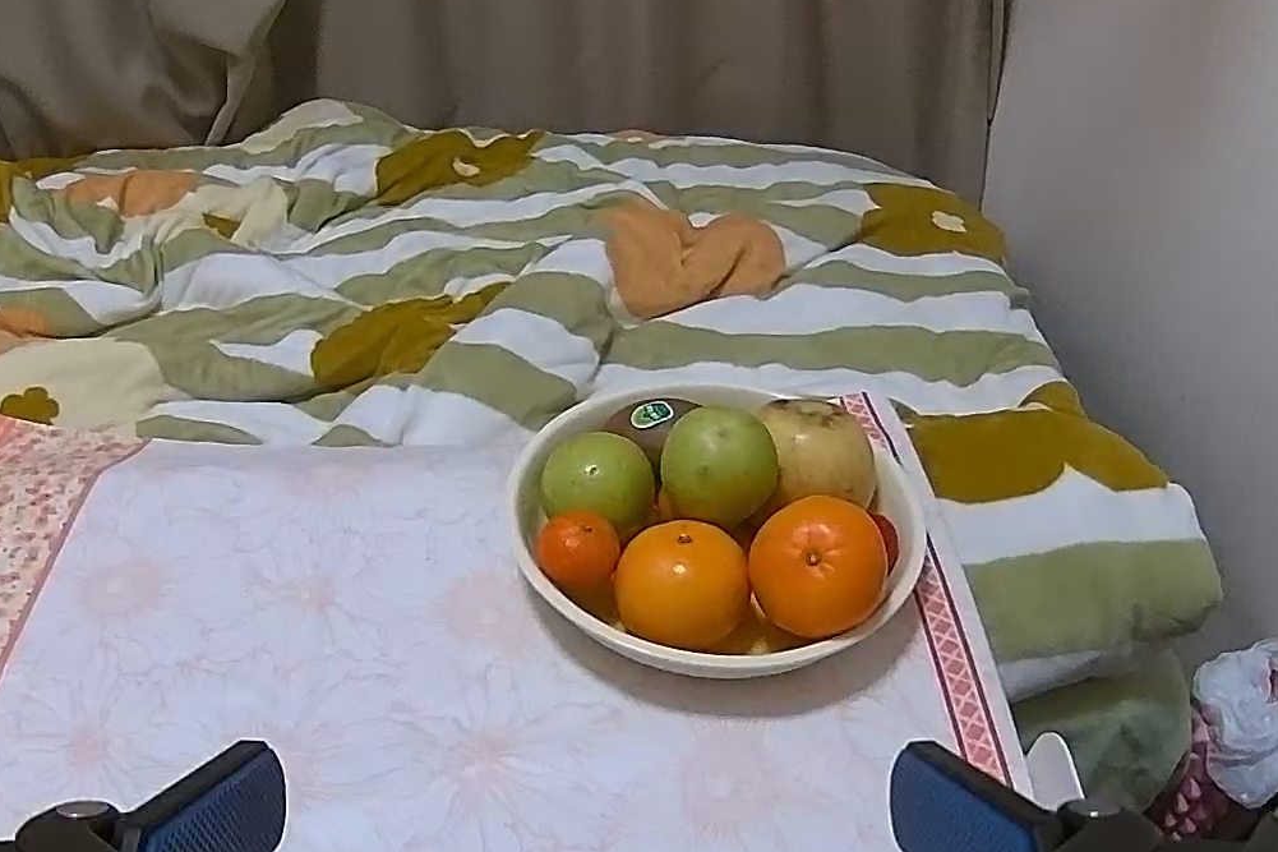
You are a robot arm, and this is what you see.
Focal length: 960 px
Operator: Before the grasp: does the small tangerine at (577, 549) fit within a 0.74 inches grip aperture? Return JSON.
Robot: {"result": false}
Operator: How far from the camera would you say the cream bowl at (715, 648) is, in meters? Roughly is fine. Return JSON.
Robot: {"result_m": 0.41}
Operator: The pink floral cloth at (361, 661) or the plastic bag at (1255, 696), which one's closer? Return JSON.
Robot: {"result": "pink floral cloth"}
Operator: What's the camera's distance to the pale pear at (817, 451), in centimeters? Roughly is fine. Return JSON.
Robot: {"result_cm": 44}
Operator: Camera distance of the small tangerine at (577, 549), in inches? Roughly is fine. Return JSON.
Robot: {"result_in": 16}
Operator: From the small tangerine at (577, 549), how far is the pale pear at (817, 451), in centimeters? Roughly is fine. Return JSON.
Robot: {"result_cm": 12}
